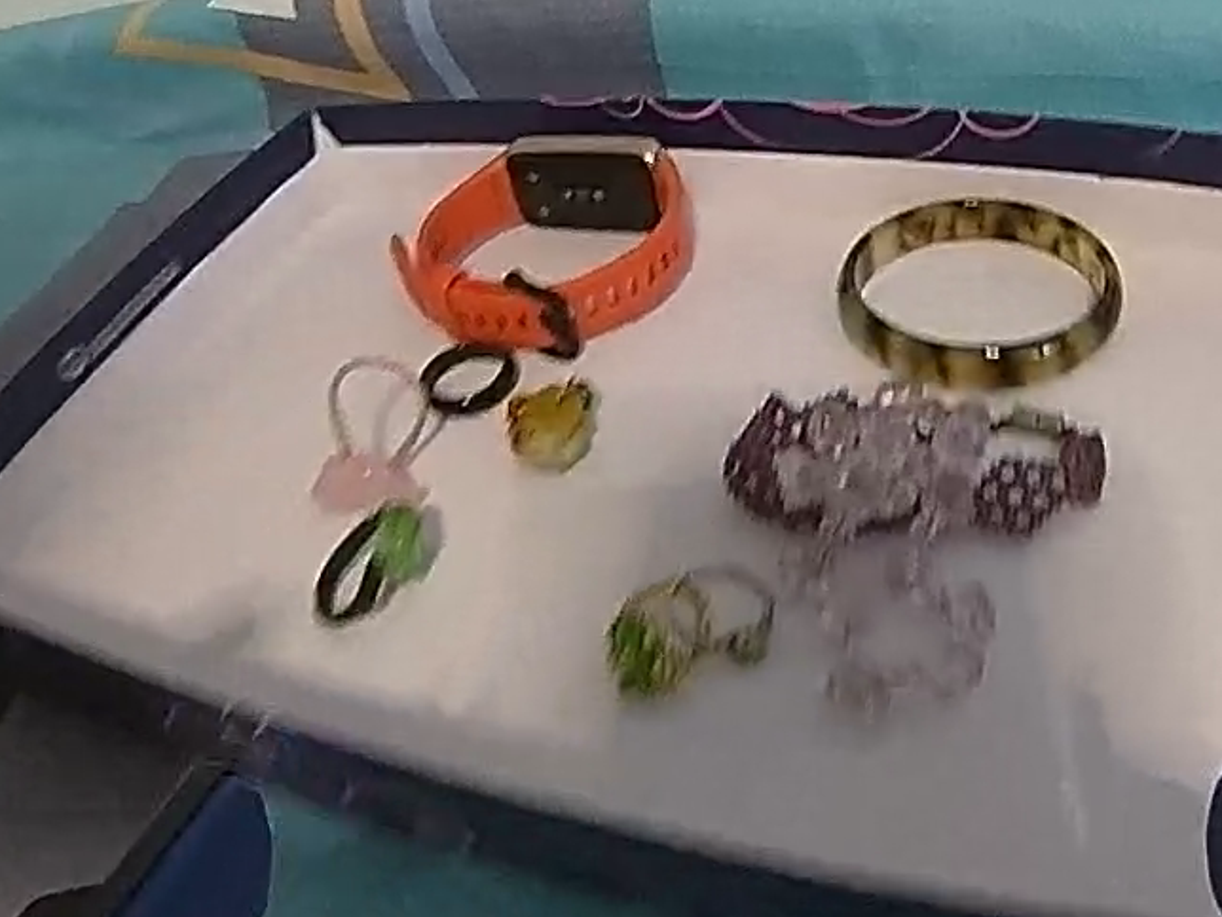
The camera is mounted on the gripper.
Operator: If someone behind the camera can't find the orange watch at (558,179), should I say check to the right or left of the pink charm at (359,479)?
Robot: right
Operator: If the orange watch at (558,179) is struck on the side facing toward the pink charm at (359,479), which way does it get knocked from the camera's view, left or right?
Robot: right
